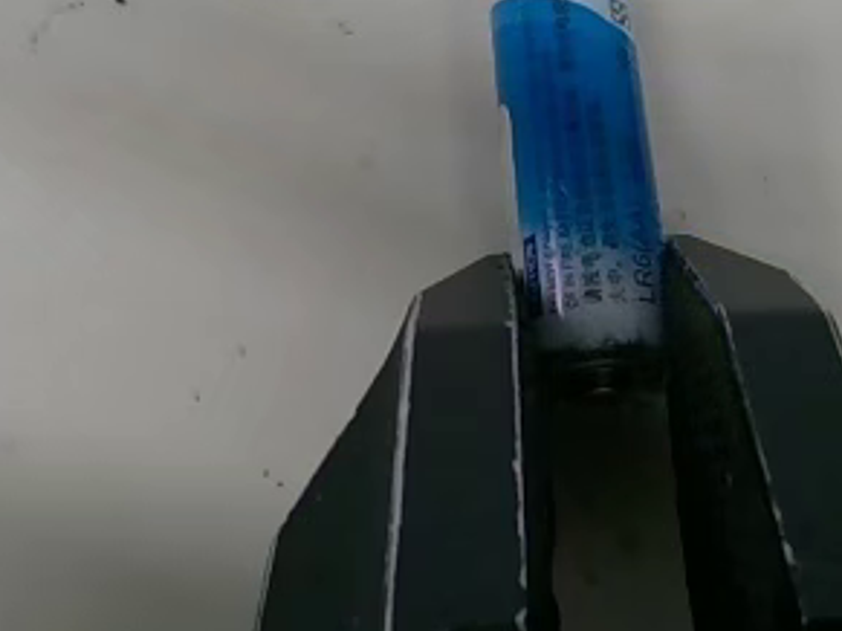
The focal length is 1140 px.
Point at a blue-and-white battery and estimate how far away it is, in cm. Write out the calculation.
Pixel: (588, 238)
Edges: (506, 147), (647, 131)
Apparent span = √((647 - 506)² + (147 - 131)²) = 142 px
True span ≈ 1.3 cm
Distance = focal length × true span / apparent span = 1140 × 1.3 / 142 = 10.4 cm
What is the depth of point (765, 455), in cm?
6.5
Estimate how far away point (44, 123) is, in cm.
11.5
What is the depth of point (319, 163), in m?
0.11
